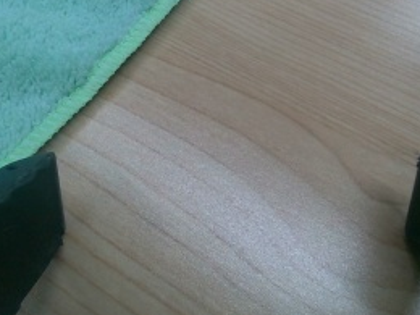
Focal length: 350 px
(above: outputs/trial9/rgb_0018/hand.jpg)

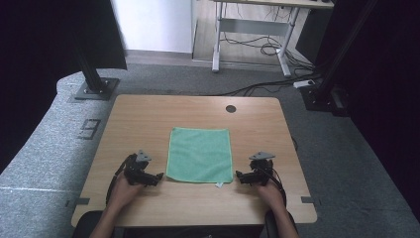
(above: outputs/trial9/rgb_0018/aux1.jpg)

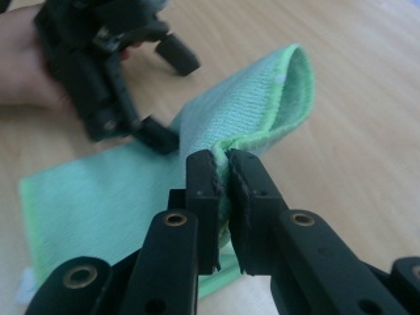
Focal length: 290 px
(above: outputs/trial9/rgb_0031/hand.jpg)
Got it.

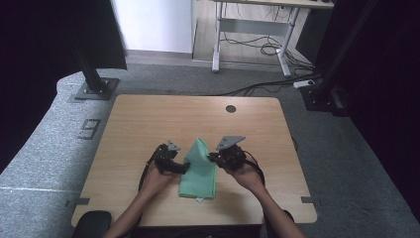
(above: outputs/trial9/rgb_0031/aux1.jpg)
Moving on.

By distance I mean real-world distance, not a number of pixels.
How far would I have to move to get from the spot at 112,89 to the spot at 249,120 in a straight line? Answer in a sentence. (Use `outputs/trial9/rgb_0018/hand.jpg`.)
The spot at 112,89 and the spot at 249,120 are 47 mm apart.
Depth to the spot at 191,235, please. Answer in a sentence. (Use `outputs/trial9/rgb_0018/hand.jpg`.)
As far as I can tell, the spot at 191,235 is 97 mm from the camera.
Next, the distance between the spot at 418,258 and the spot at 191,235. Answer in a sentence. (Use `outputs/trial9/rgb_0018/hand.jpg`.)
distance from the spot at 418,258 to the spot at 191,235 is roughly 62 mm
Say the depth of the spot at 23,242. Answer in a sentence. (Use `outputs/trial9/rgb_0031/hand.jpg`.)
The distance from the camera to the spot at 23,242 is 189 mm.
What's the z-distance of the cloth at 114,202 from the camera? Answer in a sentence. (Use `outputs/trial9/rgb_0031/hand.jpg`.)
The camera's distance to the cloth at 114,202 comes out to 210 mm.
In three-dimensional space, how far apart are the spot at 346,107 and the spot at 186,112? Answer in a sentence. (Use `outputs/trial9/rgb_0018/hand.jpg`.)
distance from the spot at 346,107 to the spot at 186,112 is roughly 52 mm
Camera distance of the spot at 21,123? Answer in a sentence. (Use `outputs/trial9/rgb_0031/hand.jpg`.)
As far as I can tell, the spot at 21,123 is 237 mm from the camera.
